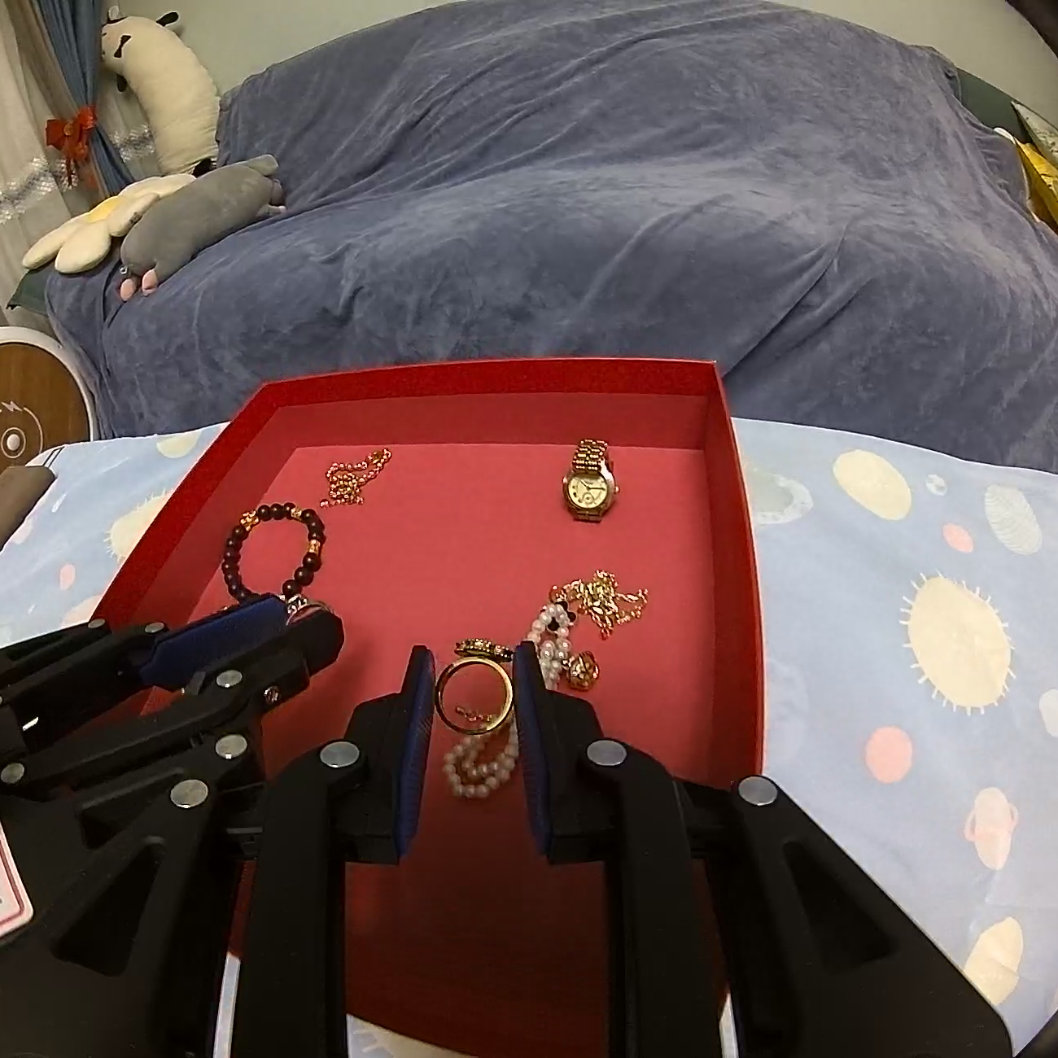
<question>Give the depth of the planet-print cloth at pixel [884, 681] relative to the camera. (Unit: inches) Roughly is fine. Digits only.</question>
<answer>5</answer>
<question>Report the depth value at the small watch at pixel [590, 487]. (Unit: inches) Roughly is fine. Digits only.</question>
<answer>8</answer>
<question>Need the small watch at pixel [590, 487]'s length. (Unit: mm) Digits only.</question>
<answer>32</answer>
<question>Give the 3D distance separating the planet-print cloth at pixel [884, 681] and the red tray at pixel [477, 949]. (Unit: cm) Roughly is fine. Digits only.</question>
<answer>17</answer>
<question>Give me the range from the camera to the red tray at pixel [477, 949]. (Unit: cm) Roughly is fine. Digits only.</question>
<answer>11</answer>
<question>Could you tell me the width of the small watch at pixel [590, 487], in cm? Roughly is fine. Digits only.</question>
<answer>2</answer>
